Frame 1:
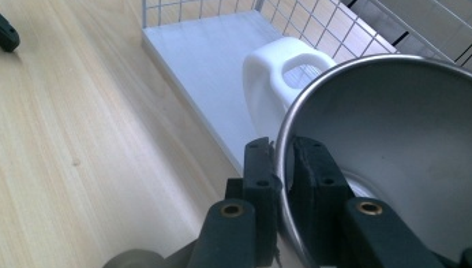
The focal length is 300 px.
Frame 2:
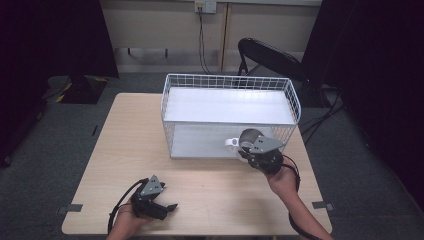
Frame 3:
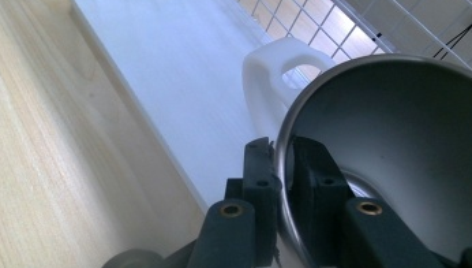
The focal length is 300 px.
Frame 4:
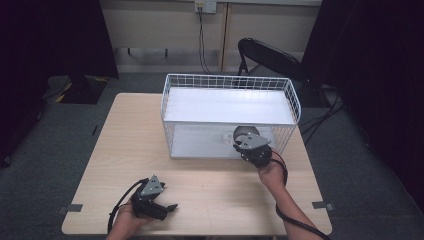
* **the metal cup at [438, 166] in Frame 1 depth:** 0.140 meters
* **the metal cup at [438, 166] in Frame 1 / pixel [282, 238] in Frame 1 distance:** 0.109 meters
